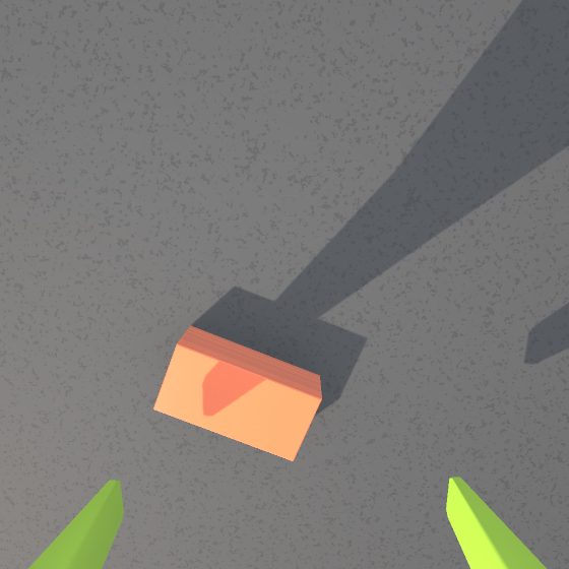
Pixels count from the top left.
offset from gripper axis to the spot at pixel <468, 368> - Right: 6.0 cm, up: 1.9 cm
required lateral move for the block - Left
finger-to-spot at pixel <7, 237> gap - 11.5 cm
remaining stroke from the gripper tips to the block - 2.1 cm
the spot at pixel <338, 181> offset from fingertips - Right: 1.6 cm, up: 7.9 cm, forward: 3.8 cm
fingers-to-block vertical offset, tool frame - Up: 1.8 cm
